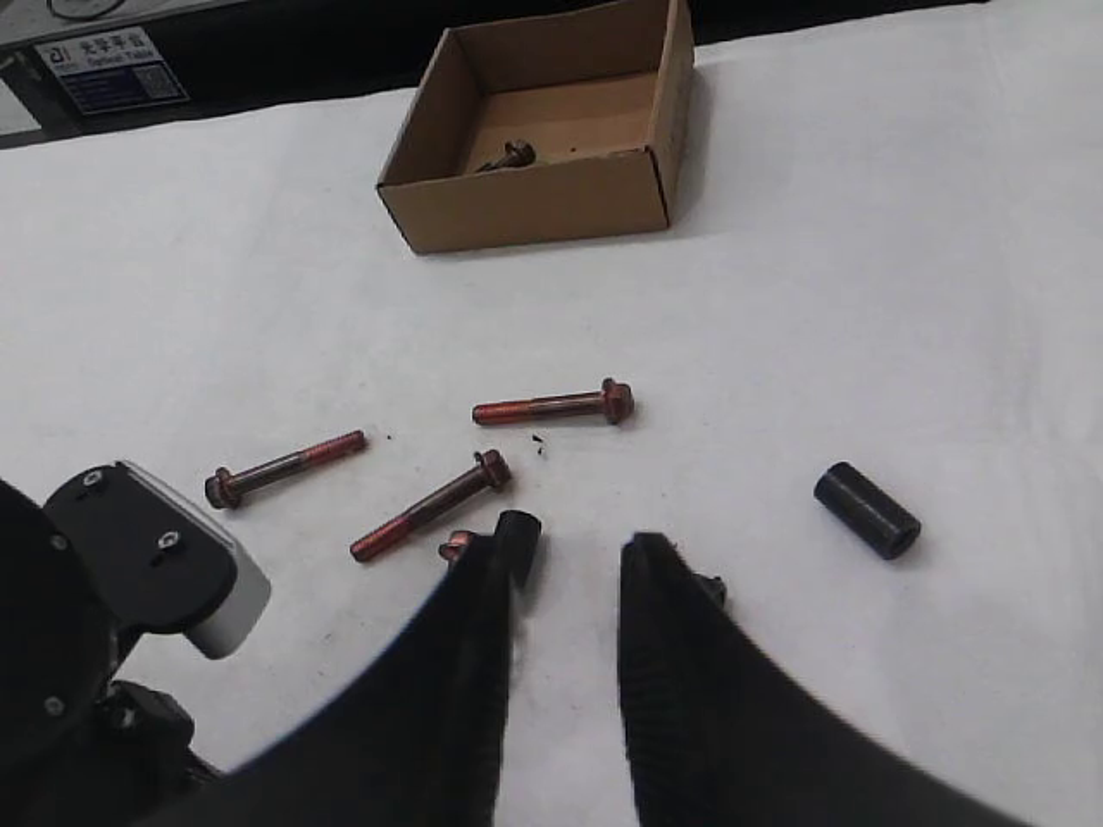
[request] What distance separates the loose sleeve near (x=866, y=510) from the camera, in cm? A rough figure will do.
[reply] 30
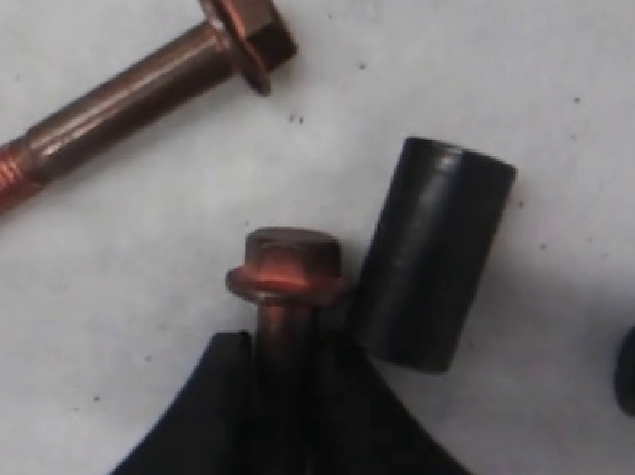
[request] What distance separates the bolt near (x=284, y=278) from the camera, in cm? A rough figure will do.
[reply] 10
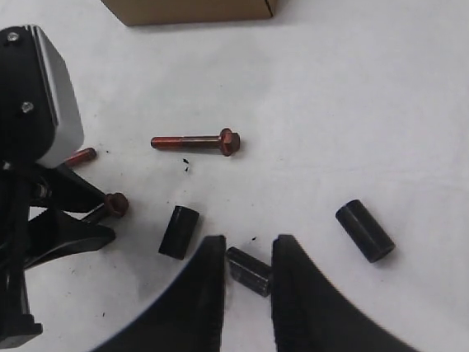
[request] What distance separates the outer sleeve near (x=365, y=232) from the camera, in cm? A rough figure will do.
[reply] 23
